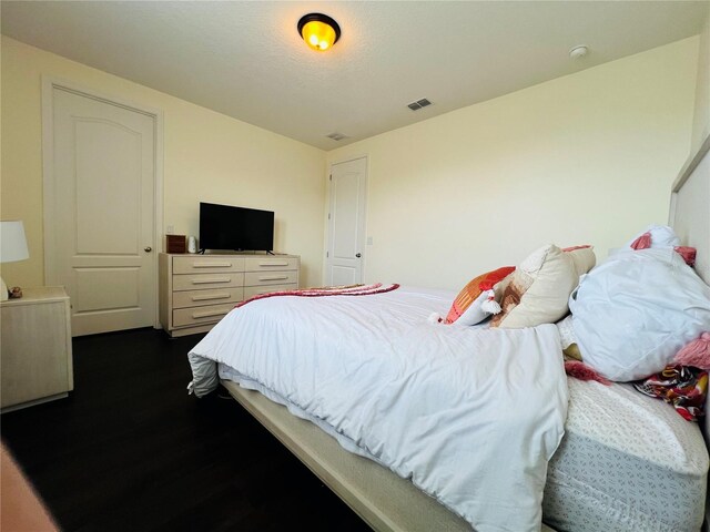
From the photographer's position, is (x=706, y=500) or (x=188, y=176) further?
(x=188, y=176)

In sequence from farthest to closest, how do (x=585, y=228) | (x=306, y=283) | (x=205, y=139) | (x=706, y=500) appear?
(x=306, y=283), (x=205, y=139), (x=585, y=228), (x=706, y=500)

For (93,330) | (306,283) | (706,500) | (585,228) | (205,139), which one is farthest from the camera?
(306,283)

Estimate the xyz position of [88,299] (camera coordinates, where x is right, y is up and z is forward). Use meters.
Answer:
(-2.65, -0.34, 2.80)

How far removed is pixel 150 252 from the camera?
10.2 ft

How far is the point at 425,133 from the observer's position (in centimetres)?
340

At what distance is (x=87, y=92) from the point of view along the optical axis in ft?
8.67

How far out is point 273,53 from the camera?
231cm

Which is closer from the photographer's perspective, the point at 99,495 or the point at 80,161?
the point at 99,495

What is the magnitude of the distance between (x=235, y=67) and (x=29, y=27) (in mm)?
1482

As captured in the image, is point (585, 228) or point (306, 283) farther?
point (306, 283)

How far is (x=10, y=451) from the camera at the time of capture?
4.24ft

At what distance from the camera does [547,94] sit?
256 centimetres

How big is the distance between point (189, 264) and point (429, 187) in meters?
2.82

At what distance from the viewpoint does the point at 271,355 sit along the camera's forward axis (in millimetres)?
1320

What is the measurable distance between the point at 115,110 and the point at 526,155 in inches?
160

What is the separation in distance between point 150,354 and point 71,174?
1.86 m

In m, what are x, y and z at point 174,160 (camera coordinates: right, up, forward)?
(-2.03, 1.19, 3.16)

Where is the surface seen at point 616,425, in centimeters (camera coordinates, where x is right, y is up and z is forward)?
(59, -36, 64)

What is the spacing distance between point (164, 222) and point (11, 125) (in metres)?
1.28

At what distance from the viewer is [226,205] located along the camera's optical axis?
350cm

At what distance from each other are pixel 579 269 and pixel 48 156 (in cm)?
406

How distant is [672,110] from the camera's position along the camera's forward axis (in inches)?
80.8
